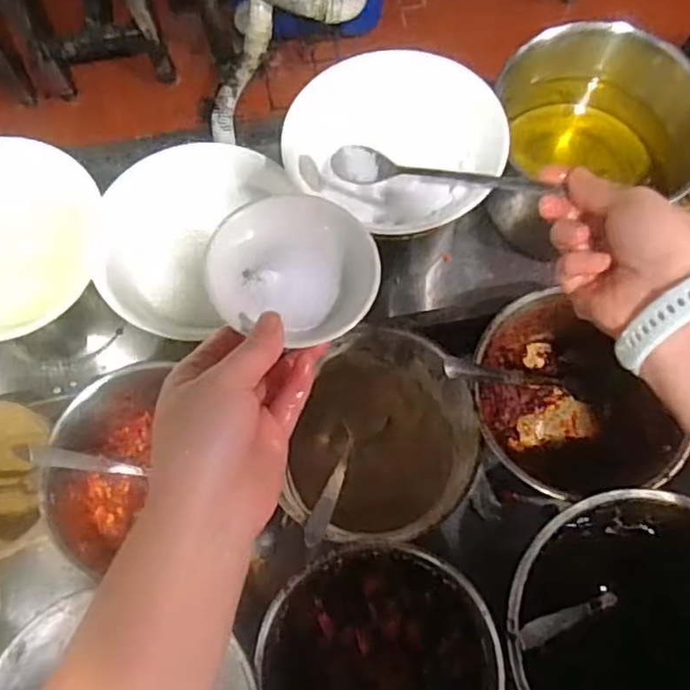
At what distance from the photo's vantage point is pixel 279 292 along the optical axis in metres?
0.372

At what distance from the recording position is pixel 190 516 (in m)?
0.274

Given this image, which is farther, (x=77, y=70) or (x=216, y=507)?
(x=77, y=70)

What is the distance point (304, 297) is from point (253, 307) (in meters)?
0.030

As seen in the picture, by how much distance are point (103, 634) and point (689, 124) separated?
0.489 m

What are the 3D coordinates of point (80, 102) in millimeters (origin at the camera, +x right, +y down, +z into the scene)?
(-669, -615, 1669)

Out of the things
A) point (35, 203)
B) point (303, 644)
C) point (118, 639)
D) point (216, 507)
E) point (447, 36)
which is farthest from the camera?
point (447, 36)

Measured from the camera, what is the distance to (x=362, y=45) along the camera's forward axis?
5.330ft

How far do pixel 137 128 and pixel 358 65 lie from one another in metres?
1.399

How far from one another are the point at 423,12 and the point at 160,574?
170.8 centimetres

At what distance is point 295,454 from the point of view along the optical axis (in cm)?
48.9

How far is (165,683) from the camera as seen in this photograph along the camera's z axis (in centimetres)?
25.3

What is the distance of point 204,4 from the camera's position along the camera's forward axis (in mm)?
1525

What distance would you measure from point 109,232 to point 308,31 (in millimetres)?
1377

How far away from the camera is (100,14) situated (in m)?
1.579

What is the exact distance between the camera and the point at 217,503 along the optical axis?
280 mm

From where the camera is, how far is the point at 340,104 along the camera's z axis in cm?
46.9

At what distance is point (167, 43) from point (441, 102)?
1.408 m

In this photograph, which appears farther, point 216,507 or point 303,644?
point 303,644

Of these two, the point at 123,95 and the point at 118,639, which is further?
the point at 123,95

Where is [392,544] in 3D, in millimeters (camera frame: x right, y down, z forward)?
(28, 118, 388)

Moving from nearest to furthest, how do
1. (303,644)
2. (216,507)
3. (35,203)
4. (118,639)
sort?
(118,639) < (216,507) < (303,644) < (35,203)

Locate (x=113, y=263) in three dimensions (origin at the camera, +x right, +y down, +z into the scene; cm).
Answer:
(-15.5, -5.5, 43.9)
